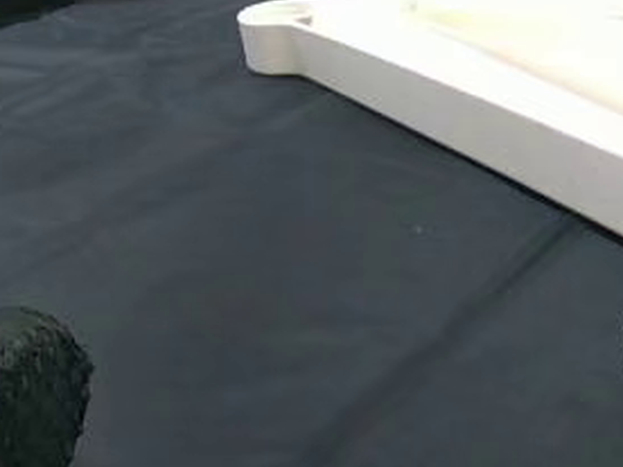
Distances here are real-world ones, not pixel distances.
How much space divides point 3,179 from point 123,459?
250 millimetres

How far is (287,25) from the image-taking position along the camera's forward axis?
0.571m

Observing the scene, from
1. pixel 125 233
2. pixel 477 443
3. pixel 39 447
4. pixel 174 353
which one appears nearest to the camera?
pixel 39 447

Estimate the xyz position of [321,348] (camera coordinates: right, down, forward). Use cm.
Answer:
(0.3, 4.0, 32.0)

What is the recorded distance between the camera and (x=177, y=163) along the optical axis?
47.6 centimetres

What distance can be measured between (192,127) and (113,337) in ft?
0.674

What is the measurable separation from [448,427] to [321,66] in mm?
318

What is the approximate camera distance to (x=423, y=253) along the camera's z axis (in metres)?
0.369

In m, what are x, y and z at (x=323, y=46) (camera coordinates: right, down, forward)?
(0.007, -0.111, 0.541)

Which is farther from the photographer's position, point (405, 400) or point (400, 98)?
point (400, 98)

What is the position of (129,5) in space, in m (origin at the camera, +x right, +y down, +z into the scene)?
(-0.154, -0.194, 0.778)

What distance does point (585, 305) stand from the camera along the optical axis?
1.070 ft

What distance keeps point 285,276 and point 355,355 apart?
0.062m

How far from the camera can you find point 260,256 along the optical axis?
1.248 ft

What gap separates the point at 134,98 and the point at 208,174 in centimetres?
14.0

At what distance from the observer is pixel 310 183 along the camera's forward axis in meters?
0.437

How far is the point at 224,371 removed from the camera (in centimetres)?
31.4

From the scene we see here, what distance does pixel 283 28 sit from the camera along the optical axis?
573mm

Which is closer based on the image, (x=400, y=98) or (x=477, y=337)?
(x=477, y=337)

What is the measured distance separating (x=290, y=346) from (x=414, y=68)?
0.199 metres

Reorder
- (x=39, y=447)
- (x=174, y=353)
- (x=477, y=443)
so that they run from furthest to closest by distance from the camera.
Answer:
(x=174, y=353) > (x=477, y=443) > (x=39, y=447)

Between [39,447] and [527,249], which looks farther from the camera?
[527,249]

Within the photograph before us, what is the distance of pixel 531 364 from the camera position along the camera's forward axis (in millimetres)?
301
